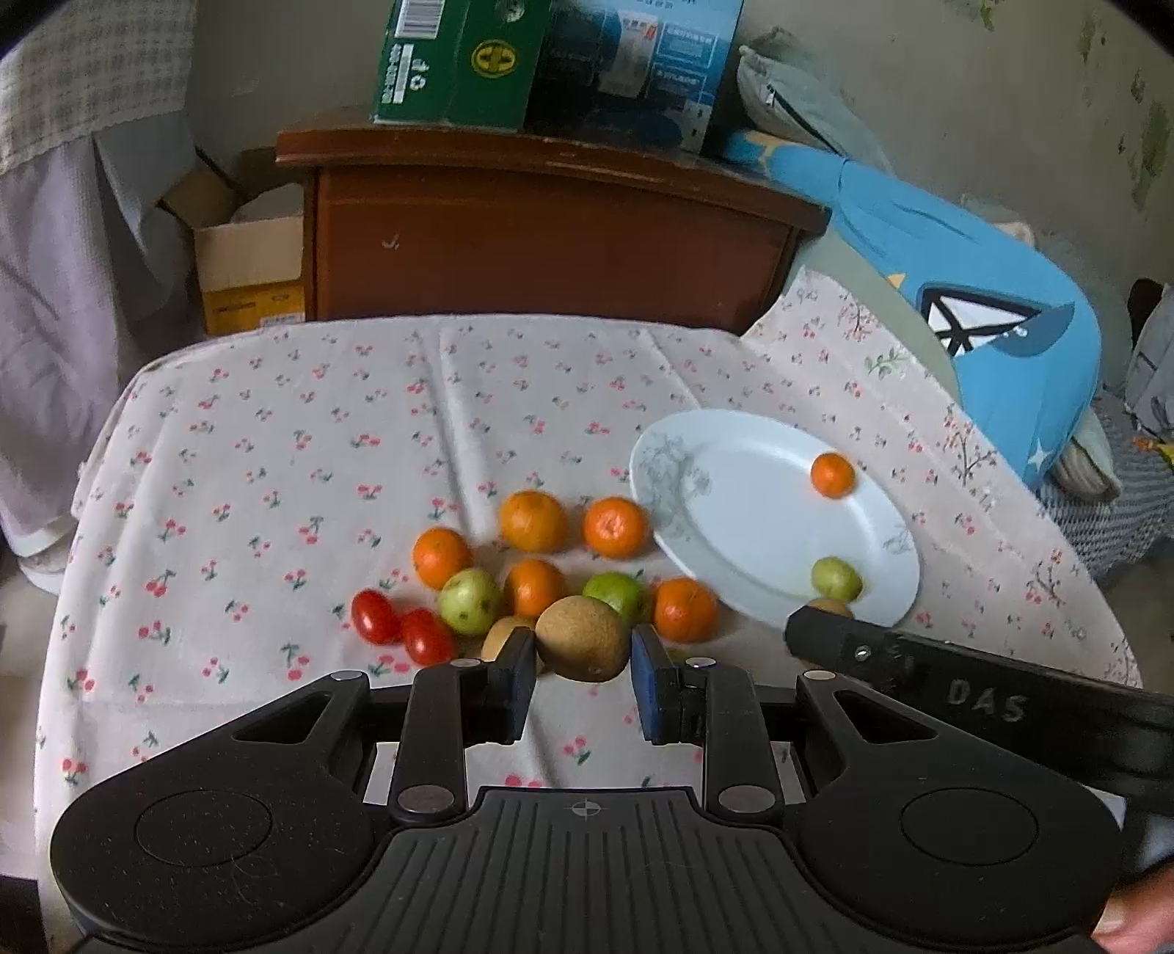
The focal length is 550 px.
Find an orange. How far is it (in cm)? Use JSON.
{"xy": [442, 551], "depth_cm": 24.0}
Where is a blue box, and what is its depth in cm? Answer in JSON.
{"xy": [625, 71], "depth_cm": 50.2}
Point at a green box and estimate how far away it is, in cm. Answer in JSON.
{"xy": [458, 61], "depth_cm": 28.8}
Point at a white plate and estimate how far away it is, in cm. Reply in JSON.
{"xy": [723, 485], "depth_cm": 35.5}
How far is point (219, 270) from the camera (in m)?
0.437
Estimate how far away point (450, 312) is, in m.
0.447
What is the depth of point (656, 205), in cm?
42.3
